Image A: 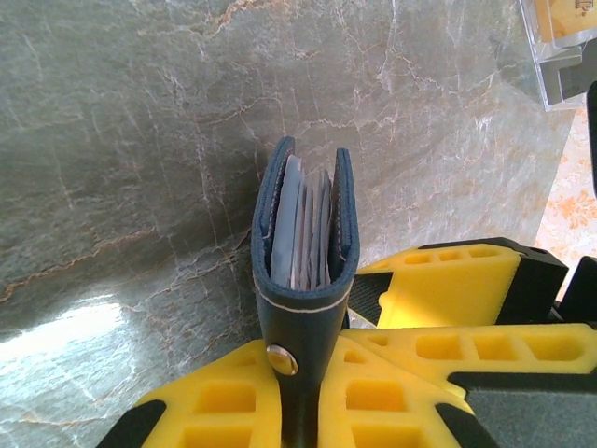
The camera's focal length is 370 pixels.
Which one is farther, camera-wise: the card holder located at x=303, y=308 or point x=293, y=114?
point x=293, y=114
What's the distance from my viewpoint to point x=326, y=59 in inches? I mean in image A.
5.3
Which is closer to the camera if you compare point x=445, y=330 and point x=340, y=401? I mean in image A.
point x=340, y=401
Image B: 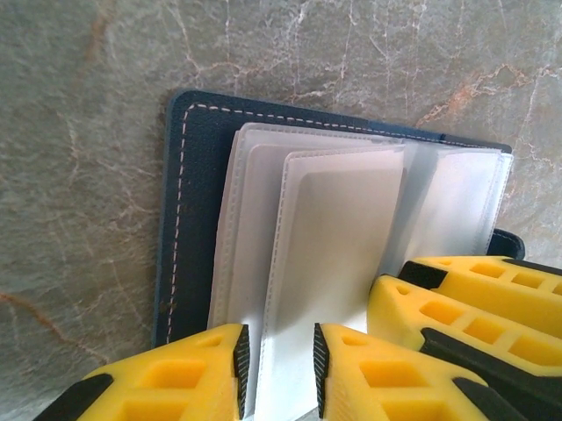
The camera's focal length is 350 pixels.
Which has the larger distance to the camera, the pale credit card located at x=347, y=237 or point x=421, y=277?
point x=421, y=277
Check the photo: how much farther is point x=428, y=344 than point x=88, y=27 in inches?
1.0
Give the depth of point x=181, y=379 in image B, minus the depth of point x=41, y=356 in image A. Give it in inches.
-0.8
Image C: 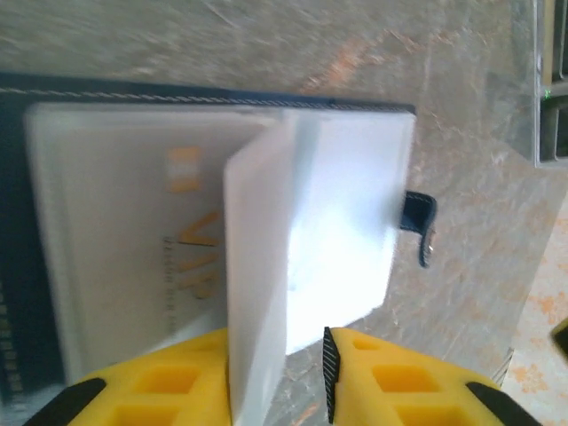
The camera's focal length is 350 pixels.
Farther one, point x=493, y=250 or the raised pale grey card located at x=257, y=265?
point x=493, y=250
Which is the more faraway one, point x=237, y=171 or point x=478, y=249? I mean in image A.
point x=478, y=249
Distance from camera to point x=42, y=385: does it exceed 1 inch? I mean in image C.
yes
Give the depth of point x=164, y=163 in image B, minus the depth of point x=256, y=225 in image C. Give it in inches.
-0.8
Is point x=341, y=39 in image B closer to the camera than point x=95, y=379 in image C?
no
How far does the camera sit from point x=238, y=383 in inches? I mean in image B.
3.1
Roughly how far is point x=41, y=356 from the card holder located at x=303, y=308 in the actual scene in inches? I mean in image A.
3.0
